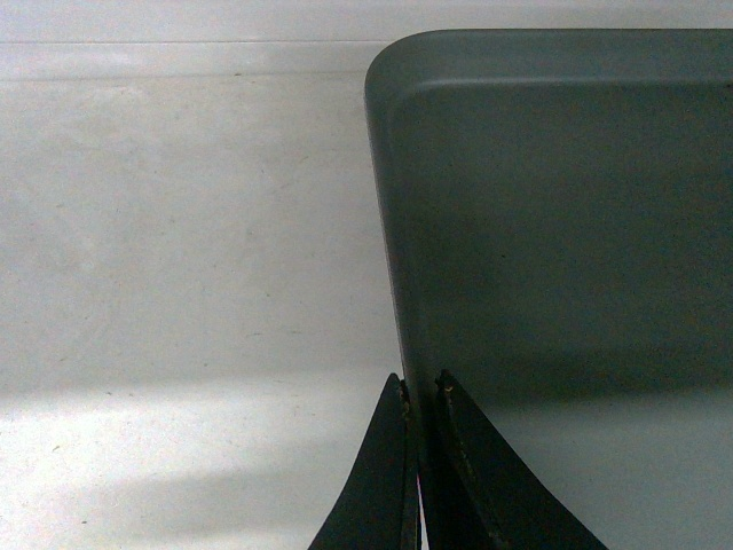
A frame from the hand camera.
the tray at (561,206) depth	14 cm
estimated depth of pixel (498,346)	12 cm
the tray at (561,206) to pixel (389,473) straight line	10 cm
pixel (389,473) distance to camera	7 cm
